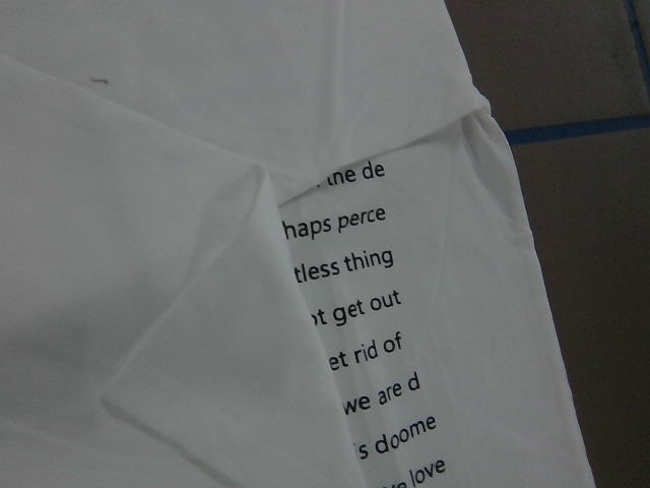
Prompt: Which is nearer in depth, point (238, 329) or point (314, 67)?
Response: Point (238, 329)

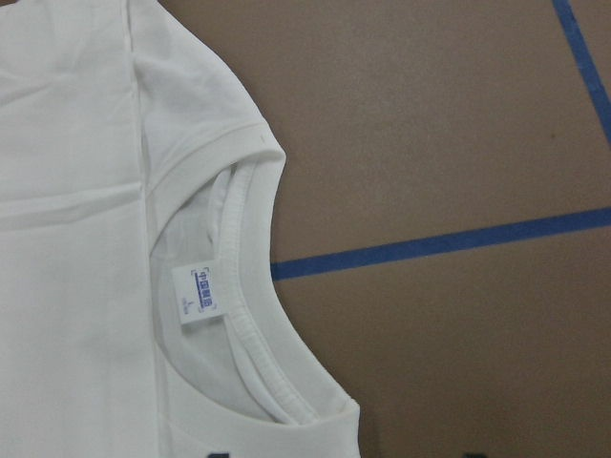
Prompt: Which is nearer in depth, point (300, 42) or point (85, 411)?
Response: Point (85, 411)

